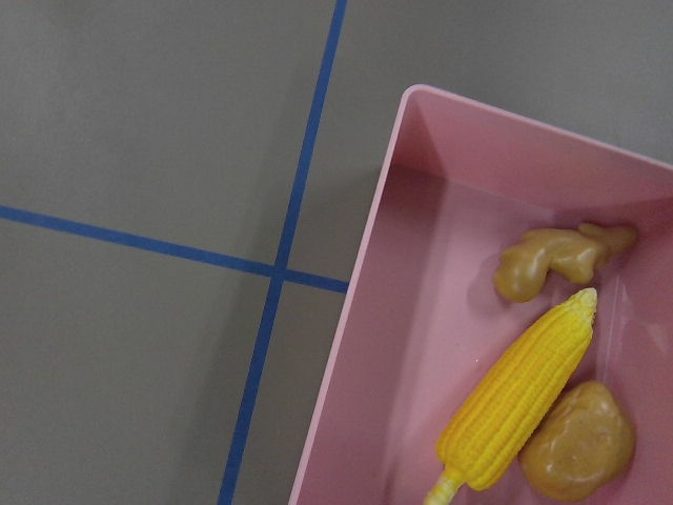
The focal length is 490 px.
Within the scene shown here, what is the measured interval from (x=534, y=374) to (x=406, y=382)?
0.306 ft

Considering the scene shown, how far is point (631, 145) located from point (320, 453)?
39.5cm

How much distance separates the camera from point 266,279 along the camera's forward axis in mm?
387

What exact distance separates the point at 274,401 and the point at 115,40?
0.333 metres

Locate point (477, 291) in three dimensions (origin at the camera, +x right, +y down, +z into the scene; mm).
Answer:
(116, 30, 403)

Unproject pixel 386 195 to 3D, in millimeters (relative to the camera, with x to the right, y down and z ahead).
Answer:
(42, -51, 414)

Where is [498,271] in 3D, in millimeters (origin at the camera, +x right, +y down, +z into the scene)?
(129, 13, 390)

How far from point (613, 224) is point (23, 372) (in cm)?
48.0

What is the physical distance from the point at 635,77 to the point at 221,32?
0.400 metres

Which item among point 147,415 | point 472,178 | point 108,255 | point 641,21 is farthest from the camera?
point 641,21

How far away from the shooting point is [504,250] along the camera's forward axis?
40.1 cm

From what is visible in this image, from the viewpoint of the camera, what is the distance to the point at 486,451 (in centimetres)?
32.8

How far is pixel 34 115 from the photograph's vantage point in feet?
1.302

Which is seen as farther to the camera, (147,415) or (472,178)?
(472,178)

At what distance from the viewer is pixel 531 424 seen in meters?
0.339

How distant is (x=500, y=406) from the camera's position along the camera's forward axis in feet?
1.114

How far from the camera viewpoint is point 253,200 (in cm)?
40.2

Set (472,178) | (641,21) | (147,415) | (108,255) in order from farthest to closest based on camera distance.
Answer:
(641,21), (472,178), (108,255), (147,415)

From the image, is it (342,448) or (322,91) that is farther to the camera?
(322,91)

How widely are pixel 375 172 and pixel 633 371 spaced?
0.257 meters

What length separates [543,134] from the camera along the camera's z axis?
337 millimetres

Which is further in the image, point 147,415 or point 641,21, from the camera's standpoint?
point 641,21

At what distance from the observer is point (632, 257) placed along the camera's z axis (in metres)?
0.412
